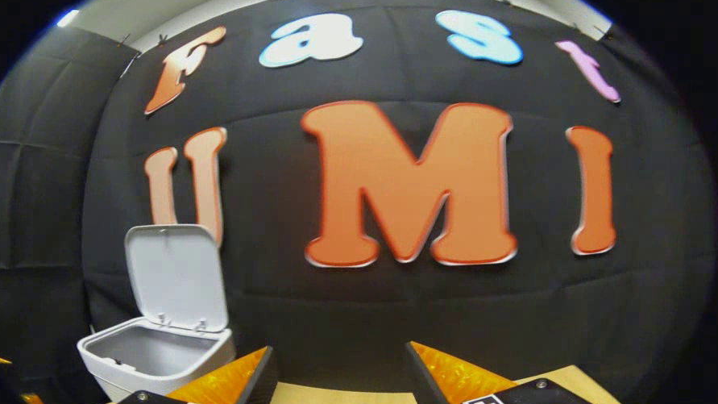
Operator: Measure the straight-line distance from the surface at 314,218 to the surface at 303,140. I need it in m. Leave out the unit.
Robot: 0.159
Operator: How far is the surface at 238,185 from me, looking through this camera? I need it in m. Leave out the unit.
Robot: 0.453
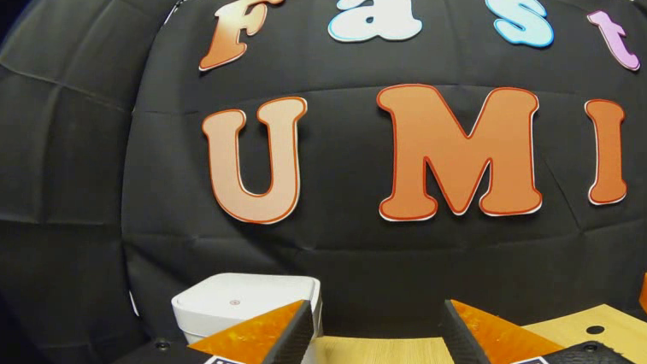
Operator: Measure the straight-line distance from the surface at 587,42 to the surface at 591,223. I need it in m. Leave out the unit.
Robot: 0.565
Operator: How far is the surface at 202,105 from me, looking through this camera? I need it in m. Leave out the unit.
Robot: 0.780
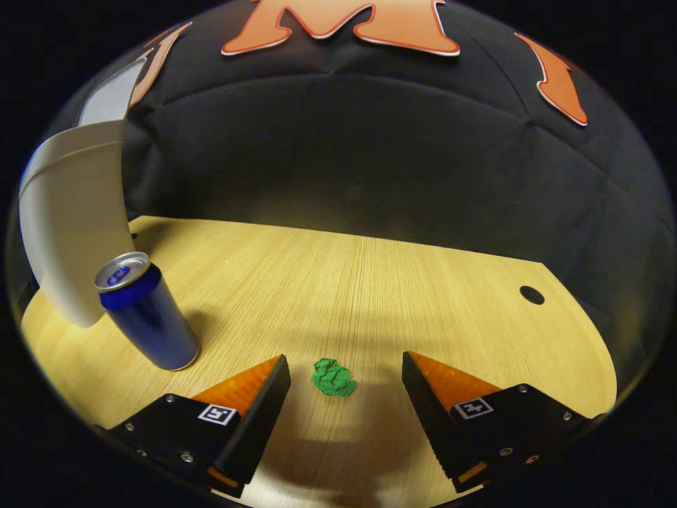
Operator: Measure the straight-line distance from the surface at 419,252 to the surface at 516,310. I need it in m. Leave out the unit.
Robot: 0.206
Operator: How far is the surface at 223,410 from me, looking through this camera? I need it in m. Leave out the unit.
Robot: 0.063
